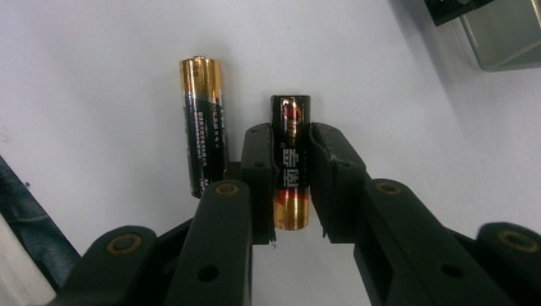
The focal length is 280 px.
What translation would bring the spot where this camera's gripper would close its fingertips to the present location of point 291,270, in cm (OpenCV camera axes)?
(0.1, 4.5, 0.8)

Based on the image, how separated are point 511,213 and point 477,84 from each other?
5.6 cm

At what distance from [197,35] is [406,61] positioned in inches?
3.07

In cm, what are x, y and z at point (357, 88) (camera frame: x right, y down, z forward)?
(3.3, -2.4, 10.5)

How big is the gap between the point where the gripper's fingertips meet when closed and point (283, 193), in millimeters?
21

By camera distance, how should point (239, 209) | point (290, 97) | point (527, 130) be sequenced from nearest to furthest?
point (239, 209)
point (290, 97)
point (527, 130)

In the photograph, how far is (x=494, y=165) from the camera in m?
0.11

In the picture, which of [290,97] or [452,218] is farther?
[452,218]

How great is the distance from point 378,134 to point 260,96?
4.8cm

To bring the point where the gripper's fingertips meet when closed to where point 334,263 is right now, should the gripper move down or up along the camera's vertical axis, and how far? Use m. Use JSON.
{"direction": "down", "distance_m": 0.041}

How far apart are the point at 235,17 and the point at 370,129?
0.07m

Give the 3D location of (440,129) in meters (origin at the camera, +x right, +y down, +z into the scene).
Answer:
(0.067, -0.009, 0.108)

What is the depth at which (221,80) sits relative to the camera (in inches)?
3.84

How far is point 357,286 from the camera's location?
0.12 meters

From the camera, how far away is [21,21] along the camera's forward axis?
0.332 feet

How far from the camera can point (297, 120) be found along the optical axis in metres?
0.09

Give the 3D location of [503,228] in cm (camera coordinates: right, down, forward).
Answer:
(5.1, 1.7, 6.0)

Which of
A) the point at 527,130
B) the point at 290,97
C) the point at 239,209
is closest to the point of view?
the point at 239,209

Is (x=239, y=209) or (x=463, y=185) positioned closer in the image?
(x=239, y=209)

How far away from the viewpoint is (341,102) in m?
0.11

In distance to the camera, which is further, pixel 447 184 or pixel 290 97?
pixel 447 184

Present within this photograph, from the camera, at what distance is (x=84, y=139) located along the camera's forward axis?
11.0 centimetres

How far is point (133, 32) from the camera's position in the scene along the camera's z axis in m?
0.10

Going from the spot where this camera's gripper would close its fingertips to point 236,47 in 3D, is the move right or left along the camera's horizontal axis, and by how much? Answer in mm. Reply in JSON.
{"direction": "left", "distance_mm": 21}

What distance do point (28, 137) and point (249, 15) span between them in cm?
10.0

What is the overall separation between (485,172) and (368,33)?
73mm

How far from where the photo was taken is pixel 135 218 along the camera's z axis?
0.12 m
